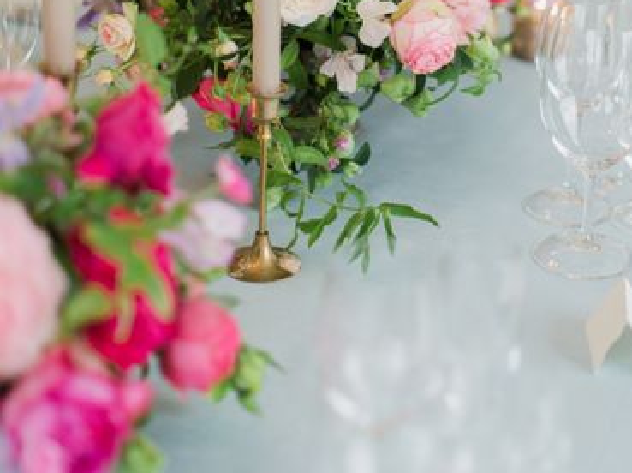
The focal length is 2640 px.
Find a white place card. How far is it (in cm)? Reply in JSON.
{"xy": [620, 324], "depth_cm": 166.7}
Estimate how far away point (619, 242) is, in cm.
184.5
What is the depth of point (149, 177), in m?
1.42
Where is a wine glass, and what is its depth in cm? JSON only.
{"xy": [591, 120], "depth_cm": 178.8}
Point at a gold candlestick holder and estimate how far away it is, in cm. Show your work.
Pixel: (261, 247)
Edges: (262, 283), (266, 98)
Size in pixels = sqrt((266 - 262)^2 + (283 - 98)^2) = 185 px
True size: about 12.3 cm
Distance from the camera = focal length * true size / size in pixels = 2640 * 12.3 / 185 = 175.5 cm
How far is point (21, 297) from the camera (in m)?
1.34
